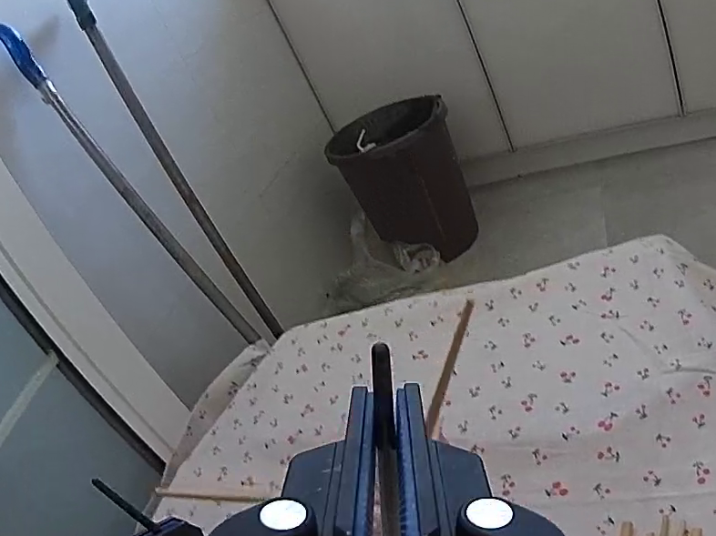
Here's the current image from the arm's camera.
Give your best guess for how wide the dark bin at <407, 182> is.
approximately 213 mm
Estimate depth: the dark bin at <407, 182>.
approximately 1046 mm
